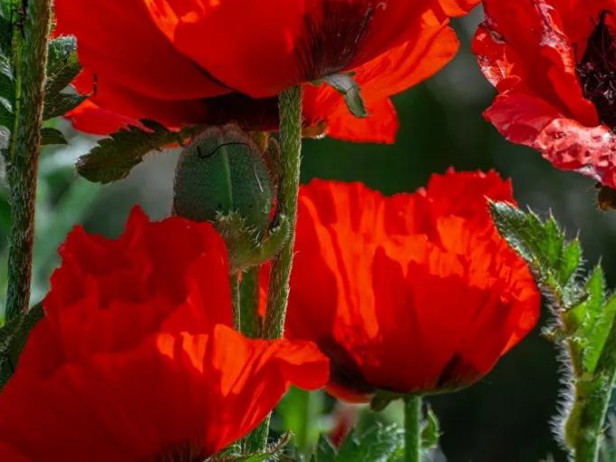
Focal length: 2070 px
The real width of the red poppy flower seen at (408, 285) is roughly 6 centimeters.
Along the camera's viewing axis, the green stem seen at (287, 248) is 46 centimeters out.
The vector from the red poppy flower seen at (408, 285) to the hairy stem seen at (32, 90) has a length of 11 centimeters.
